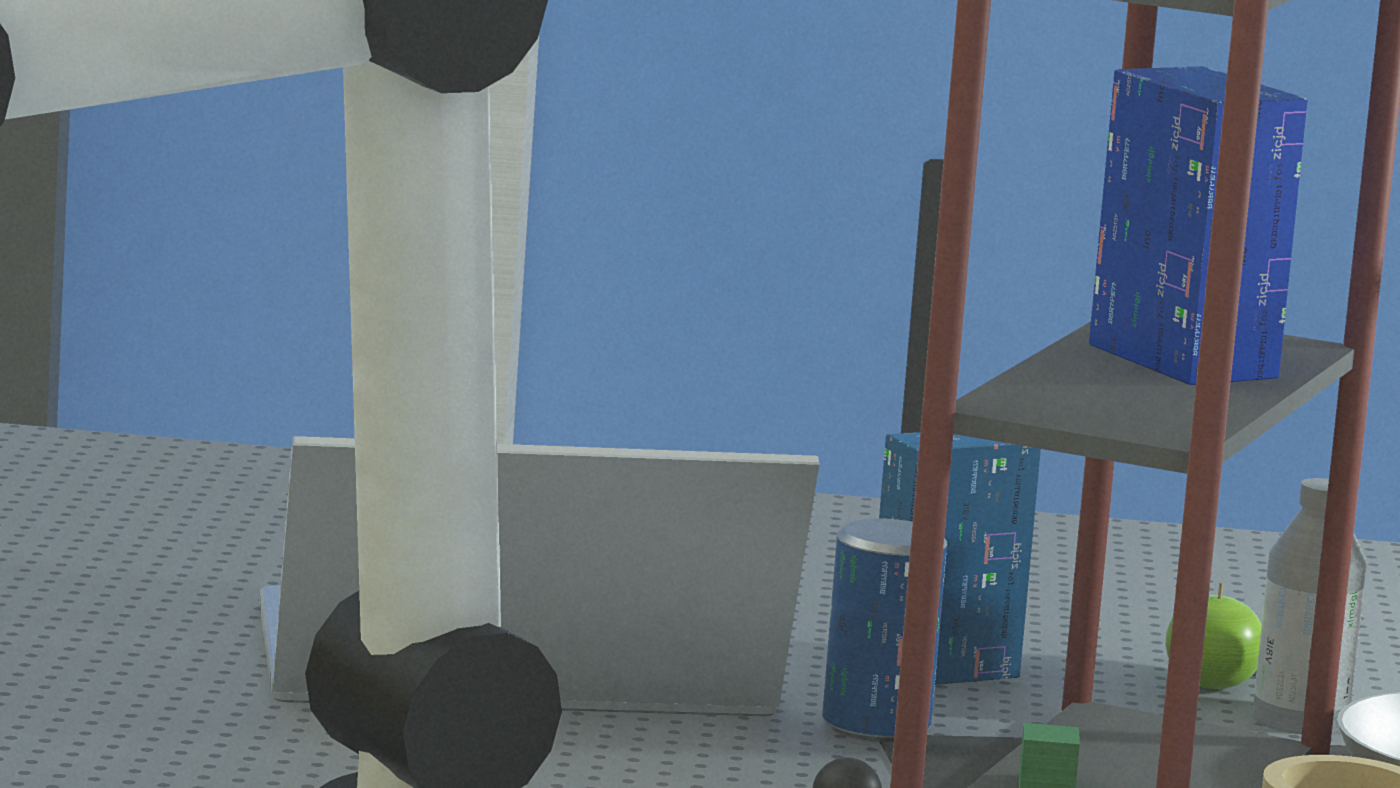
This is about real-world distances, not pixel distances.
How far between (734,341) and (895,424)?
9.12 inches

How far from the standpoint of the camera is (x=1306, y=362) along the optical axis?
9.091 feet

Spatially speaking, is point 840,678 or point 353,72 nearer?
point 353,72

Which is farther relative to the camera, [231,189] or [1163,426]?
[231,189]

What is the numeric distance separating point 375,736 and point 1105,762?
0.496m

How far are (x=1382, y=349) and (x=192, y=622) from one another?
9.223 feet

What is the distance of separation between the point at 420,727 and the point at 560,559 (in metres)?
0.314

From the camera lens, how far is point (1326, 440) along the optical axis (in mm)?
5576

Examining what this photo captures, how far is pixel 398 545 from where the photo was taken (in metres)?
2.517

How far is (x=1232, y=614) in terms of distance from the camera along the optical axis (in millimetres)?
2999

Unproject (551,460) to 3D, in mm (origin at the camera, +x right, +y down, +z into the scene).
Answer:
(-86, 38, 2765)

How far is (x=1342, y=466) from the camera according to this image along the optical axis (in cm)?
283.1

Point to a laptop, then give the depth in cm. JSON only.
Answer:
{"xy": [592, 570], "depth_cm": 281.8}

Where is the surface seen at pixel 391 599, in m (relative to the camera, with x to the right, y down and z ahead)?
(-0.163, 0.108, 2.528)

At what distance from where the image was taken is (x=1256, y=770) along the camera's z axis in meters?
2.823

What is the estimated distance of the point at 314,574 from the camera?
280.2cm

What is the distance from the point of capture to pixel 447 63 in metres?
2.425

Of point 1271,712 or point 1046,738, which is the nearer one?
point 1046,738

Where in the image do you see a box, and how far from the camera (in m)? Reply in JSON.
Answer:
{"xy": [1178, 217], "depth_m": 2.693}
